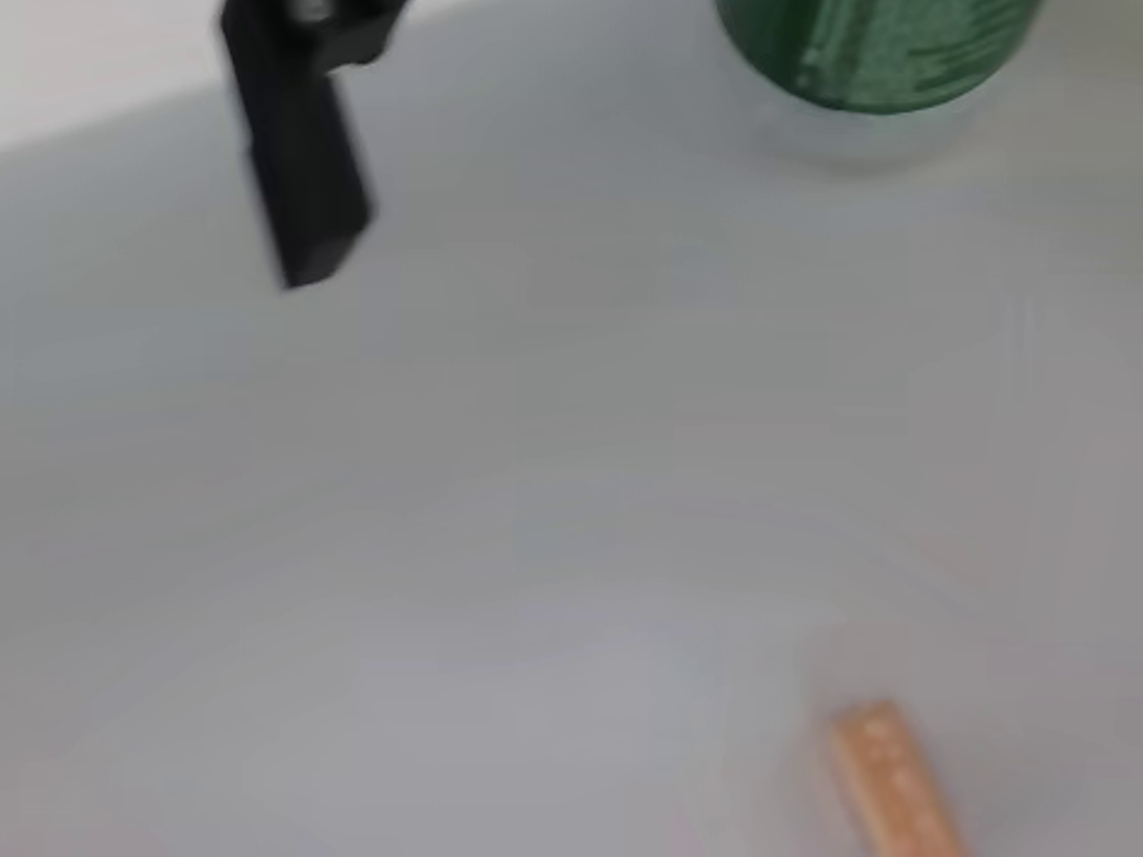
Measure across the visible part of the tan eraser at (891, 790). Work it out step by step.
Physical size ≈ 1.4 cm
Endpoints: (852, 809), (932, 771)
Size in pixels = √((932 − 852)² + (809 − 771)²) = 89 px
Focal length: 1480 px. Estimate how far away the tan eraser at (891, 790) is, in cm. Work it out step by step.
Distance = focal length × physical size / size in pixels = 1480 × 1.4 / 89 = 23.3 cm
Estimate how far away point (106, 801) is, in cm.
27.3
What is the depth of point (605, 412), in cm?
28.4
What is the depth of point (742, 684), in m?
0.264
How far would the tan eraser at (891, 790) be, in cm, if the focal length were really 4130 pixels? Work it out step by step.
Distance = focal length × physical size / size in pixels = 4130 × 1.4 / 89 = 65.0 cm
